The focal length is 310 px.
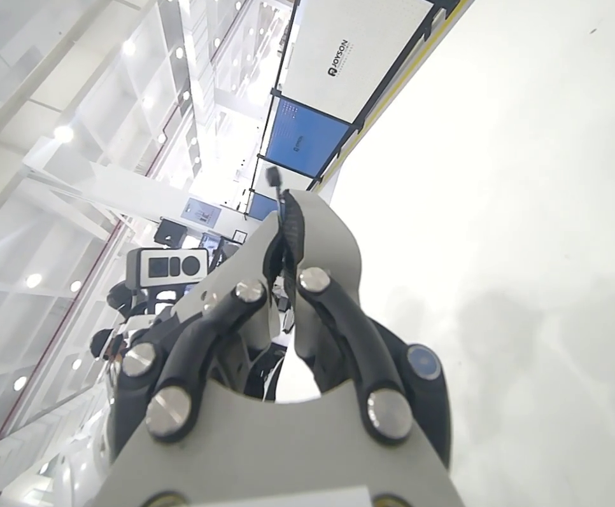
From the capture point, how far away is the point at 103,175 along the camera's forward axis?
498.0 centimetres

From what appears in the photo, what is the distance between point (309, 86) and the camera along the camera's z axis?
274.8 cm

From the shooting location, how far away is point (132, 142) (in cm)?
610.6

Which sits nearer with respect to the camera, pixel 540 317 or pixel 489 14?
pixel 540 317

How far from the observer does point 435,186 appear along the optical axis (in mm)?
308

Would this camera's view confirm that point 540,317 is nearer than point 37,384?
Yes

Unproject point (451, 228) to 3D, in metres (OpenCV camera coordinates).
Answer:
(0.130, -0.026, 0.266)

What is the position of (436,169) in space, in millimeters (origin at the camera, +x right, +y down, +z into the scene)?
(143, -96, 316)

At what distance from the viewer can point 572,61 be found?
7.59 inches

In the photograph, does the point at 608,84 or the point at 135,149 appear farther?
the point at 135,149

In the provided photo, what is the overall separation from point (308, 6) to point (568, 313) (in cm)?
276.1

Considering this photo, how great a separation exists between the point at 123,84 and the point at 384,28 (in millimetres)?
5808

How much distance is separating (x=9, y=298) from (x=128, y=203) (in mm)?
2655

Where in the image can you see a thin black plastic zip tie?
[277,189]

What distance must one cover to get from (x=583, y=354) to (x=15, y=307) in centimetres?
751.3

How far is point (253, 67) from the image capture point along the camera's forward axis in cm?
632.0

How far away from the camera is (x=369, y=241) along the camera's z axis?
426 millimetres

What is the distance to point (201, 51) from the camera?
19.376 feet
